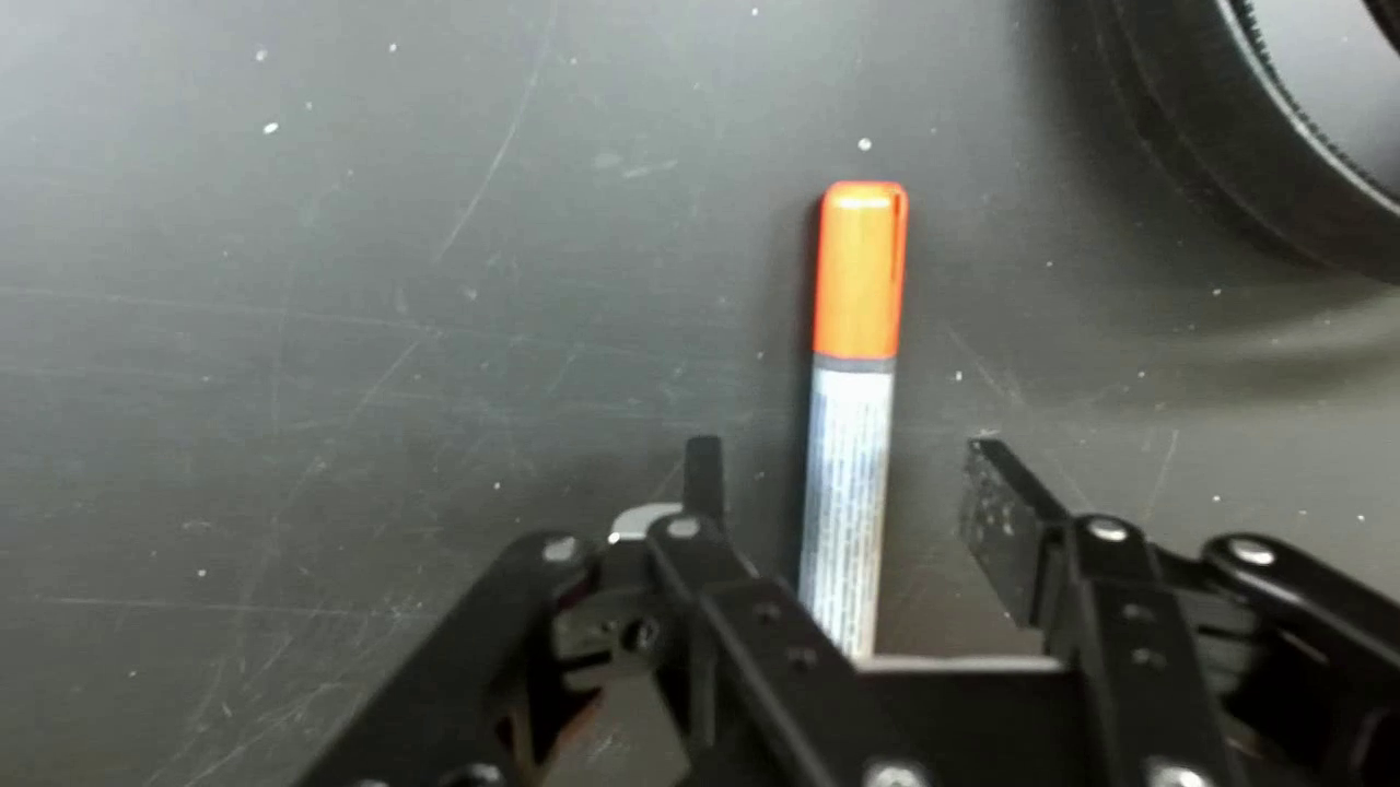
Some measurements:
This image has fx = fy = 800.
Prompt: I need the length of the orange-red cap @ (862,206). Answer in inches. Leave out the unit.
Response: 1.5

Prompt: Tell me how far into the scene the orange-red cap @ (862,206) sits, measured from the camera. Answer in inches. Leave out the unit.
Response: 6.6

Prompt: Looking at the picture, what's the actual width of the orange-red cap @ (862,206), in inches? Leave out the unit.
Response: 0.7

